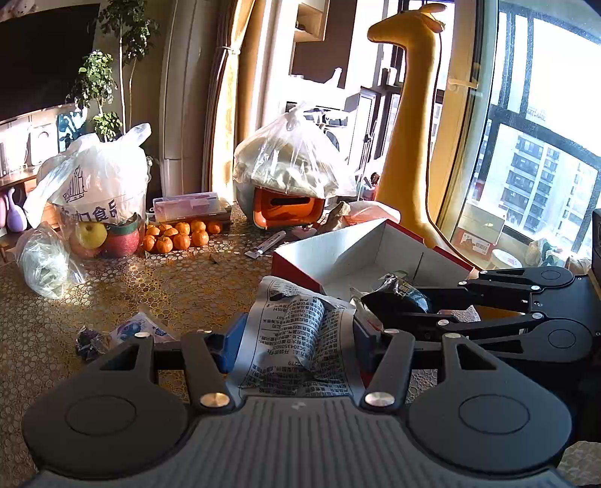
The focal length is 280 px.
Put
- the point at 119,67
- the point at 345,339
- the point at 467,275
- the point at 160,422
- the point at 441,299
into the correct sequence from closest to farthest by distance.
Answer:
the point at 160,422 < the point at 345,339 < the point at 441,299 < the point at 467,275 < the point at 119,67

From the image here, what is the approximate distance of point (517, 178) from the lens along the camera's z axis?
182.1 cm

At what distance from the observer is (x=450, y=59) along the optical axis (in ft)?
2.483

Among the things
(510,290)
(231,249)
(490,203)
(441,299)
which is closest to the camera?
(510,290)

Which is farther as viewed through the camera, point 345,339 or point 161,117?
point 161,117

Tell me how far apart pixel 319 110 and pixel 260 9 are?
0.882 m

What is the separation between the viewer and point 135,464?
0.035 metres

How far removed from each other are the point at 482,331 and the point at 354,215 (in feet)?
1.599

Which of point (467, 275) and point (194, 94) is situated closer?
point (467, 275)

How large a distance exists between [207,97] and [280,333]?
1658 millimetres

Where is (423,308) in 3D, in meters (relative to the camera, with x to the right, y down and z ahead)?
(0.089, 0.042, 0.181)

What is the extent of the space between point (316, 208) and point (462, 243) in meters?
1.956

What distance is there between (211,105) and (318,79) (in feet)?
3.757

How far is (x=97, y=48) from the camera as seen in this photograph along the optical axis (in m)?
1.013

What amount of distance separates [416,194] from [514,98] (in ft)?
6.654

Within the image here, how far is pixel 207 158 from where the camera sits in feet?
4.950

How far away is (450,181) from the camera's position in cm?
96.6

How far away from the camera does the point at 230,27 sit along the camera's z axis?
1151mm

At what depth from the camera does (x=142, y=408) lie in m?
0.051

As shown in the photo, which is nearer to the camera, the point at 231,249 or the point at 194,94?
the point at 231,249

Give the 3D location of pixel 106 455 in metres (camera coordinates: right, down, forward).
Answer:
(-0.038, 0.041, 0.035)

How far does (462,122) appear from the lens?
836 millimetres

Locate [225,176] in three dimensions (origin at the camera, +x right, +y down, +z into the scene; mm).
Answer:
(-438, -439, 1626)
